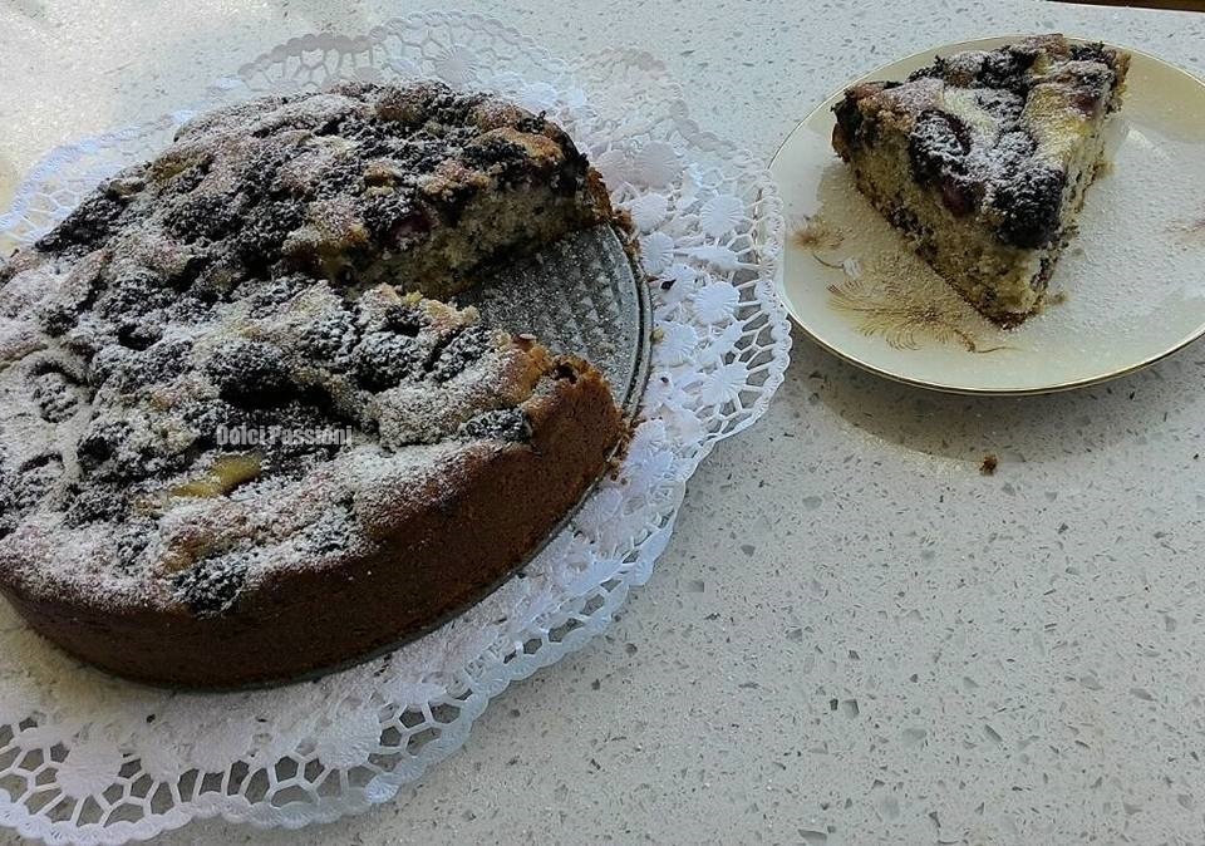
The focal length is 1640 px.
Query: Farther one, the spot at (330, 190) or the spot at (129, 26)? Answer in a sentence.
Result: For the spot at (330, 190) versus the spot at (129, 26), the deeper object is the spot at (129, 26).
Query: Taking depth into account, what's the distance between the spot at (987, 643) and the round serving tray at (565, 323)? Answer in a sentence.
Result: distance from the spot at (987, 643) to the round serving tray at (565, 323) is roughly 7.3in
Query: 33in — is the spot at (288, 711) closer than that to the camera?
Result: yes
Query: Let me know the depth of the round serving tray at (565, 323). Answer in a sentence.
Result: The depth of the round serving tray at (565, 323) is 23.3in.
